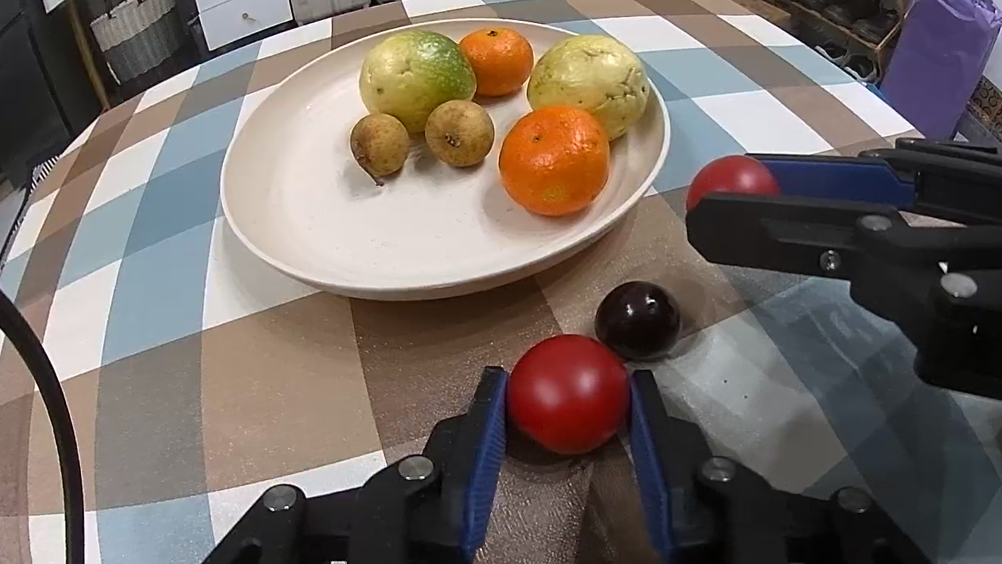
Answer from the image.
If the image is covered over from the bottom upward, is the red tomato at pixel (570, 386) hidden before the green-yellow round fruit at pixel (417, 70)?
Yes.
Which way would a fan aimed from the red tomato at pixel (570, 386) at the green-yellow round fruit at pixel (417, 70) push the air, left or right as seen by the camera?
Left.
Turn the image a quarter turn counterclockwise. Which of the red tomato at pixel (570, 386) or the green-yellow round fruit at pixel (417, 70) would then be further right?
The red tomato.
Using a heat-style depth colormap where near is light and far is dark, would the red tomato at pixel (570, 386) or the green-yellow round fruit at pixel (417, 70) be the darker patch? Answer the green-yellow round fruit at pixel (417, 70) or the red tomato at pixel (570, 386).
The green-yellow round fruit.
Counting objects from the left edge of the photo, would the red tomato at pixel (570, 386) be counted before the green-yellow round fruit at pixel (417, 70)?
No.
Using a heat-style depth colormap where near is light and far is dark, would the green-yellow round fruit at pixel (417, 70) or the red tomato at pixel (570, 386) be the darker patch? Answer the red tomato at pixel (570, 386) or the green-yellow round fruit at pixel (417, 70).
The green-yellow round fruit.
